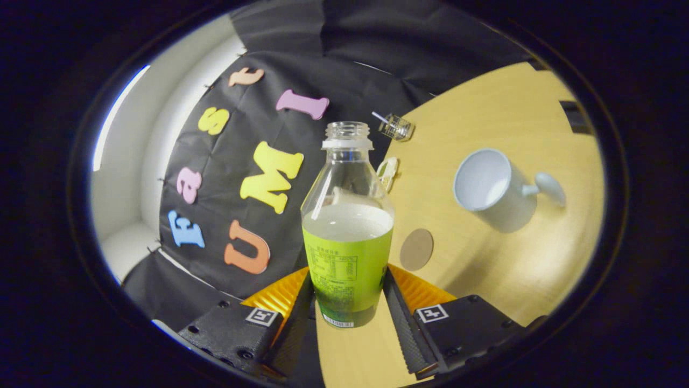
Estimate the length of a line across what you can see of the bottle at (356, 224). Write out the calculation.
True span ≈ 5.5 cm
Edges: (302, 224), (393, 224)
Apparent span = 393 - 302 = 91 px
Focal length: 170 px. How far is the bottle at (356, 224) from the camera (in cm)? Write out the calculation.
Distance = focal length × true span / apparent span = 170 × 5.5 / 91 = 10.3 cm
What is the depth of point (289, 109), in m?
0.787
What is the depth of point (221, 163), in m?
0.764
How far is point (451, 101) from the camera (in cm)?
42.0
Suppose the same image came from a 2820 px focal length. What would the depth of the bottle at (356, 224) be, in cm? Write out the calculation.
Distance = focal length × true span / apparent span = 2820 × 5.5 / 91 = 170.4 cm
